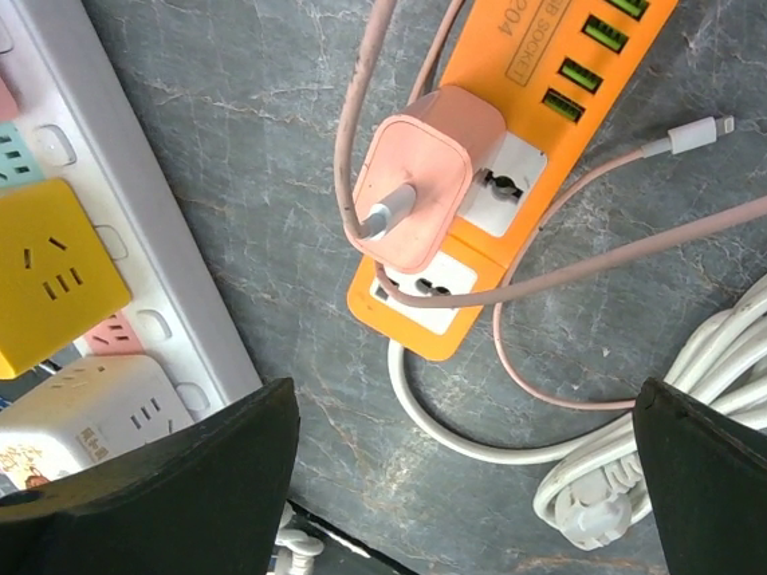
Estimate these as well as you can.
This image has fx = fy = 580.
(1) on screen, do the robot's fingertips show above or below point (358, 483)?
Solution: In the 2D image, the robot's fingertips are above point (358, 483).
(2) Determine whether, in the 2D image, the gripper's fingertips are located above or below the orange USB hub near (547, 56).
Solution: In the 2D image, the gripper's fingertips are below the orange USB hub near (547, 56).
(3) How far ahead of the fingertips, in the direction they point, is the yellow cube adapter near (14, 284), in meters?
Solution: About 0.060 m, forward only.
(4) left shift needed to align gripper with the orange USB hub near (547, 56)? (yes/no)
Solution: no
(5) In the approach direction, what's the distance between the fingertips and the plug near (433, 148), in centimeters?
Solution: It's 4.3 cm.
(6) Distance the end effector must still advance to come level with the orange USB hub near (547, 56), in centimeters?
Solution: The orange USB hub near (547, 56) is 8.1 cm ahead.
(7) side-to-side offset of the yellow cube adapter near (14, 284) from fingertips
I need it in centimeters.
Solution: 16.4 cm left.
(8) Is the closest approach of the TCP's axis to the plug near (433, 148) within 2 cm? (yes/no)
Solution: no
